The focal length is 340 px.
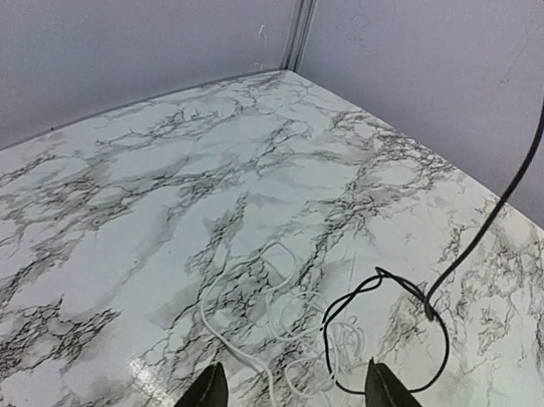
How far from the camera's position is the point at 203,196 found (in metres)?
0.375

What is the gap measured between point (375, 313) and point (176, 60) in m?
0.510

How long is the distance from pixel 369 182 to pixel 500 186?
31.2 cm

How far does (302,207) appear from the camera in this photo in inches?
15.39

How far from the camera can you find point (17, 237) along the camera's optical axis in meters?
0.284

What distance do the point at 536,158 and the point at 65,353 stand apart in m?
0.712

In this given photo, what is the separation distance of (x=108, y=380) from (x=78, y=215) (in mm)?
182

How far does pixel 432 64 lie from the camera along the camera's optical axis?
55.0 centimetres

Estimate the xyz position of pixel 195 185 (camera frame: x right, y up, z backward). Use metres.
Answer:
(-0.089, 0.020, -0.387)

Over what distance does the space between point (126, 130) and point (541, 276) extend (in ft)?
2.067

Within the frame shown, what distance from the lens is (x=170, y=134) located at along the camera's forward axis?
1.493ft

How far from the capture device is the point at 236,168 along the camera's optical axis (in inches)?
16.67

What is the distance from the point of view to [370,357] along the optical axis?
26.3cm

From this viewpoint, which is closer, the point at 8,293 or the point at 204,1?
the point at 8,293

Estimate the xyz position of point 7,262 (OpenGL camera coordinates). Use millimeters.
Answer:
(-260, -56, -260)

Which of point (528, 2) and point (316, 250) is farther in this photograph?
point (528, 2)

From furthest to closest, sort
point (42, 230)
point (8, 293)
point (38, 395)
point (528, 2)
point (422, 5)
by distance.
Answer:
1. point (422, 5)
2. point (528, 2)
3. point (42, 230)
4. point (8, 293)
5. point (38, 395)

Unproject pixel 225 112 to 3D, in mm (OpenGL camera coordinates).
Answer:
(-75, 145, -526)

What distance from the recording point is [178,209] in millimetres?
356

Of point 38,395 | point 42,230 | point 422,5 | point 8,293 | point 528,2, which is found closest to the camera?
point 38,395

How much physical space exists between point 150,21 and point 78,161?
253 mm

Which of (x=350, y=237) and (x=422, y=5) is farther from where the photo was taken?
(x=422, y=5)

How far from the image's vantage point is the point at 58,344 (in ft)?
0.725
